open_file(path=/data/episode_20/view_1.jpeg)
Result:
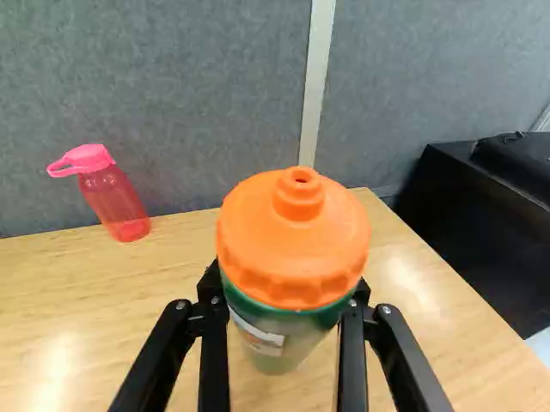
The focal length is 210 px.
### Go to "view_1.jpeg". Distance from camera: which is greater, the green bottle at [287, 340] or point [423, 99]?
point [423, 99]

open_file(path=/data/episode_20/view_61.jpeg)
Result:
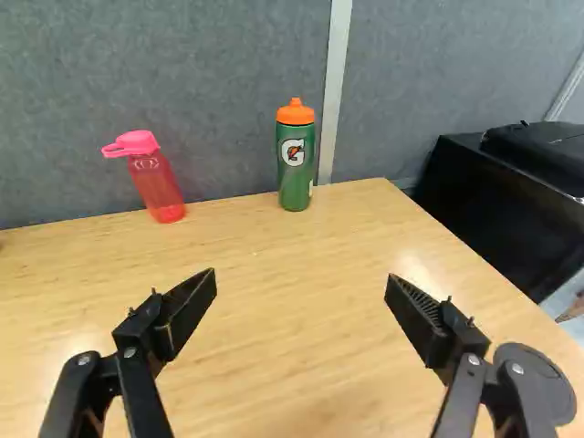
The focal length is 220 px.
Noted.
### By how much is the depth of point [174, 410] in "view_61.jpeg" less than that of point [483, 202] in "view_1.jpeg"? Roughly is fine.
234 millimetres

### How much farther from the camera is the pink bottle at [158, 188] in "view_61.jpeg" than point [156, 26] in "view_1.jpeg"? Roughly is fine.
118 millimetres

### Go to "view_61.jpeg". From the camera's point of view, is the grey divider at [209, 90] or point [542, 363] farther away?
the grey divider at [209, 90]

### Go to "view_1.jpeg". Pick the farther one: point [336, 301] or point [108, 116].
point [108, 116]

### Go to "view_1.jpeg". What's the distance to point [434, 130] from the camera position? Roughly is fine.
approximately 547 millimetres

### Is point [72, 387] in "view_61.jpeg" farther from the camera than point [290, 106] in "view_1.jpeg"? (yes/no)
no

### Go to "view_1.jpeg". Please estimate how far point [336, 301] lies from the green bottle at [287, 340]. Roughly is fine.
approximately 39 millimetres

